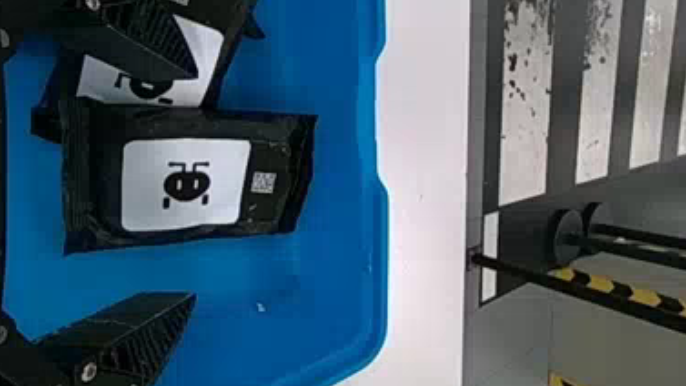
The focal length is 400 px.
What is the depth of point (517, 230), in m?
1.904
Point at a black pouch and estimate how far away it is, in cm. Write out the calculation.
Pixel: (182, 173)
Edge pixels: (64, 176), (312, 168)
Apparent size = √((312 - 64)² + (176 - 168)²) = 248 px
Real size ≈ 13.3 cm
Distance from the camera = focal length × real size / apparent size = 400 × 13.3 / 248 = 21.5 cm
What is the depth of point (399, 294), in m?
0.373
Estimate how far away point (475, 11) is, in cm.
152.4
